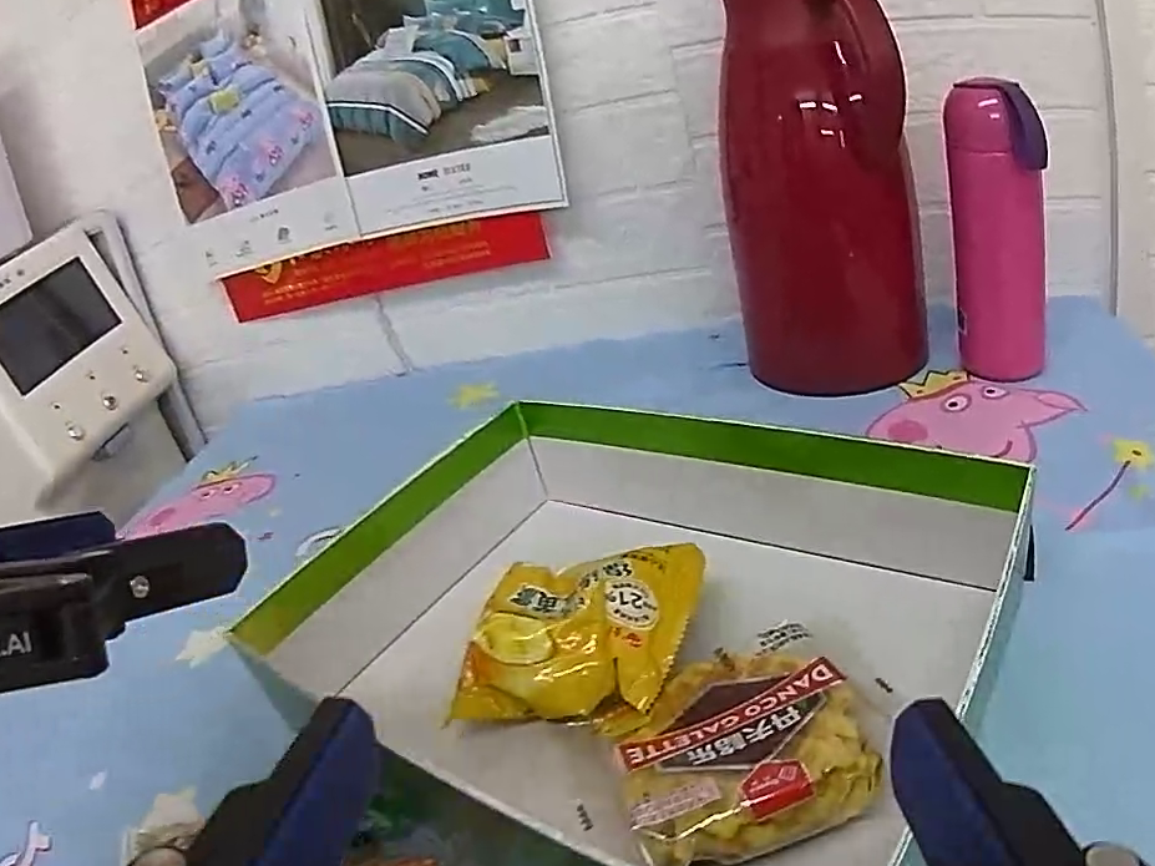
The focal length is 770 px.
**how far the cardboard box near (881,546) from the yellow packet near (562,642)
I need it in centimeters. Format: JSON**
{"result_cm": 15.2}

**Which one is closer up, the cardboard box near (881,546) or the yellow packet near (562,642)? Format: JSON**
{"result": "yellow packet"}

